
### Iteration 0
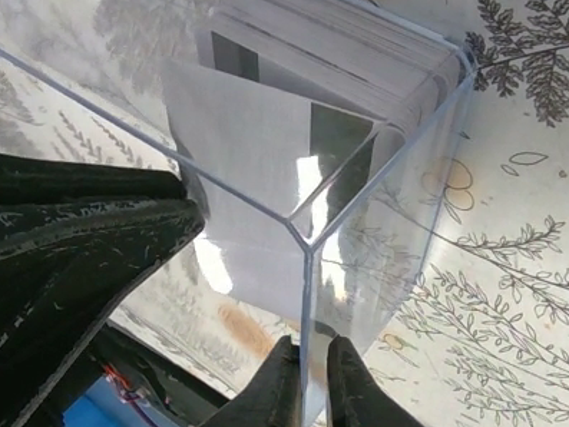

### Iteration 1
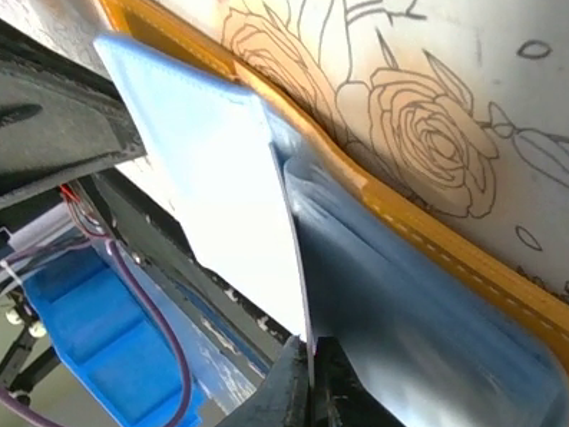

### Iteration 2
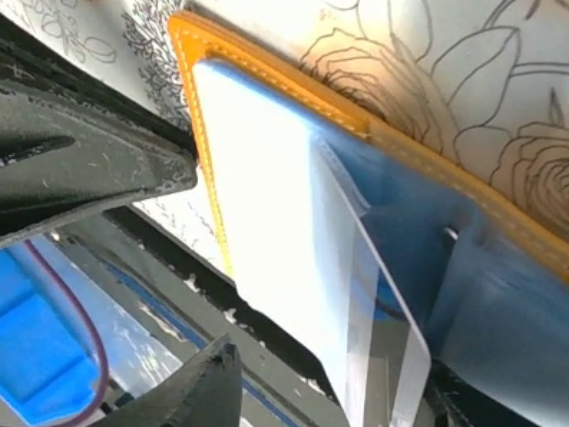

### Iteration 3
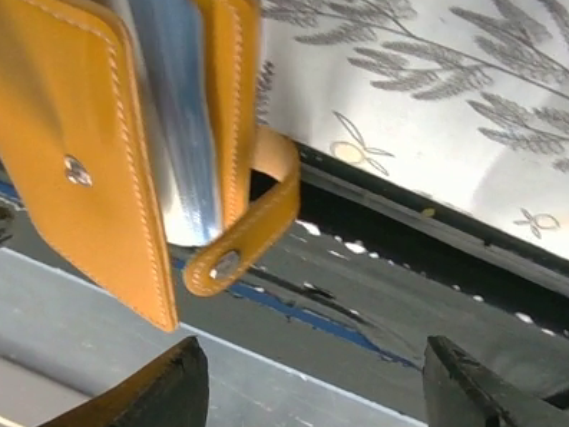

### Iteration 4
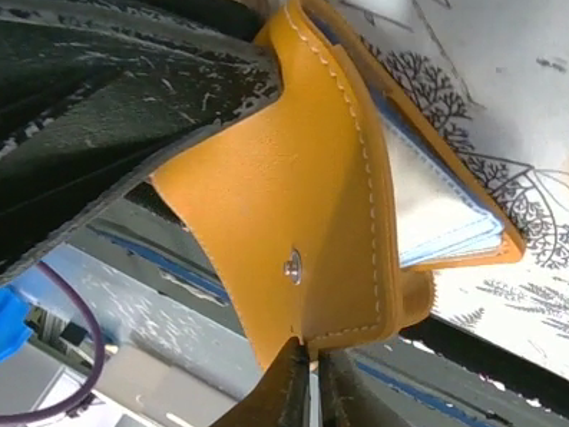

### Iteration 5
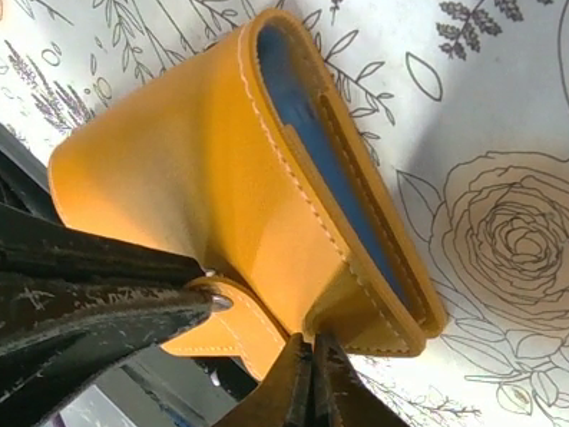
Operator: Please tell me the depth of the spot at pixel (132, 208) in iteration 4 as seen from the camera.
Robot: 29.7 cm
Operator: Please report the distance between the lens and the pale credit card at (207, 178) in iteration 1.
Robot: 16.7 cm
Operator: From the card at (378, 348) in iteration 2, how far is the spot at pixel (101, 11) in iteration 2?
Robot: 12.3 cm
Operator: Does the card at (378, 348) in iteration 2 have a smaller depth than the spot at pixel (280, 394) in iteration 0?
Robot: no
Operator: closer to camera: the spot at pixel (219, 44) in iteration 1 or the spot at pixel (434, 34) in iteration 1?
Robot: the spot at pixel (434, 34) in iteration 1
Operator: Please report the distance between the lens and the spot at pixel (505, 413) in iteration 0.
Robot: 21.2 cm
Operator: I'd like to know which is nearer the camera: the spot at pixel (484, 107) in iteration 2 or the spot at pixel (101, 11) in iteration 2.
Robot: the spot at pixel (484, 107) in iteration 2
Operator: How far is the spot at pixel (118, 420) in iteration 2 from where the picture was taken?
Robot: 9.2 cm
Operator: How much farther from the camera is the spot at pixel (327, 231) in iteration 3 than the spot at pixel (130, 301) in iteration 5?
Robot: 6.4 cm
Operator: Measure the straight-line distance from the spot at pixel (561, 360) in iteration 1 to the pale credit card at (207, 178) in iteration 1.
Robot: 10.4 cm
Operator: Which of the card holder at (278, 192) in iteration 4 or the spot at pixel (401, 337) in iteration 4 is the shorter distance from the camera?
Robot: the card holder at (278, 192) in iteration 4
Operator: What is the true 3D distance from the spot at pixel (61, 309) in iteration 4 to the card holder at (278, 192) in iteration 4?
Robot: 65.9 cm
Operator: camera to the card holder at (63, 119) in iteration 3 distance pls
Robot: 14.2 cm
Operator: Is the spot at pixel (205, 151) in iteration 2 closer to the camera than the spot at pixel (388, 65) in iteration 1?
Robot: no
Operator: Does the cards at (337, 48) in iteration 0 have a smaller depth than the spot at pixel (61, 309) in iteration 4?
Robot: yes
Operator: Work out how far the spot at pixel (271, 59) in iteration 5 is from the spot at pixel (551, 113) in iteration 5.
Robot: 4.9 cm
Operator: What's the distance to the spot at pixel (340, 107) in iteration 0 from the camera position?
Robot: 12.6 cm
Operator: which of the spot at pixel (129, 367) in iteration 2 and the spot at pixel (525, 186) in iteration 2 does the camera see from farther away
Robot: the spot at pixel (129, 367) in iteration 2
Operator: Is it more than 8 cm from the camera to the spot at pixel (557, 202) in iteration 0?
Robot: yes
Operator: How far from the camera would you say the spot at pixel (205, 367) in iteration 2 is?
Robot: 11.7 cm
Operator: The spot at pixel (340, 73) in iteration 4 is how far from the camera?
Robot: 12.0 cm
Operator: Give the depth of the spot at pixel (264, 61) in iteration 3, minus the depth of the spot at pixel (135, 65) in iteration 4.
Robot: 3.0 cm
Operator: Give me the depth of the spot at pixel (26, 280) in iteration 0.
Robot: 13.2 cm
